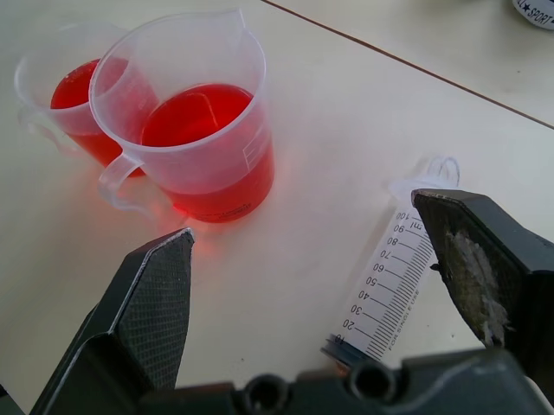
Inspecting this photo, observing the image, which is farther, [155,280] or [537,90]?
[537,90]

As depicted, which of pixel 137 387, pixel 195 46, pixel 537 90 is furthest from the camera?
pixel 537 90

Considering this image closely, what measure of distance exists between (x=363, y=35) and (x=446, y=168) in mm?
152

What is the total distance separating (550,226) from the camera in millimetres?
232

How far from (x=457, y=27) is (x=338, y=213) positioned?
0.225 metres

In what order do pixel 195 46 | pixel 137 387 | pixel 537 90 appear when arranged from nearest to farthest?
pixel 137 387, pixel 195 46, pixel 537 90

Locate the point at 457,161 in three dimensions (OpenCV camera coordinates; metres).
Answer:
(0.139, -0.035, 0.254)

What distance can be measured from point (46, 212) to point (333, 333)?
0.742 ft

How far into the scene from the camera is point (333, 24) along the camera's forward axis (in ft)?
1.052

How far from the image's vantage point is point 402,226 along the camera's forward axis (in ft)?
0.769

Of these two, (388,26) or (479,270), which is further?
(388,26)

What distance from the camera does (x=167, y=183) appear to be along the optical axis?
190 millimetres

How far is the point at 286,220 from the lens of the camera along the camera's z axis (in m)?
0.242

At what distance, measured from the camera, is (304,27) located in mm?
320

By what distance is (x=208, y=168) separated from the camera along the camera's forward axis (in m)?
0.174

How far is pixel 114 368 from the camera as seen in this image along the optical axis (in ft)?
0.200

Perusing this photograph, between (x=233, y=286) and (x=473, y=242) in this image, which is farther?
(x=233, y=286)

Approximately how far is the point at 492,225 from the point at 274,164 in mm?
200

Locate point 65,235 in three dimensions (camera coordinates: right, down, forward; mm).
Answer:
(-152, 21, 249)

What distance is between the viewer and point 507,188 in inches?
9.58

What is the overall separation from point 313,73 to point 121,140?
194 millimetres

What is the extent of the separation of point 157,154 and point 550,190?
268mm

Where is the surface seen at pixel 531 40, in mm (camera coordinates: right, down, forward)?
(234, -151, 304)
